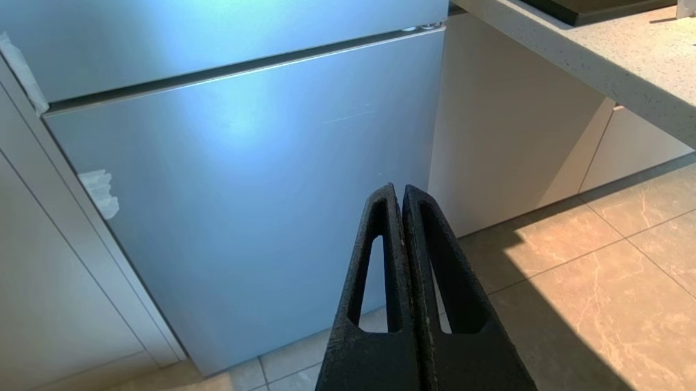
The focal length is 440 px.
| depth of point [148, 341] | 1069 millimeters. |
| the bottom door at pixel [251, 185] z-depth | 796 millimeters. |
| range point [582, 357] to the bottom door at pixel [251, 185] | 937 millimeters. |
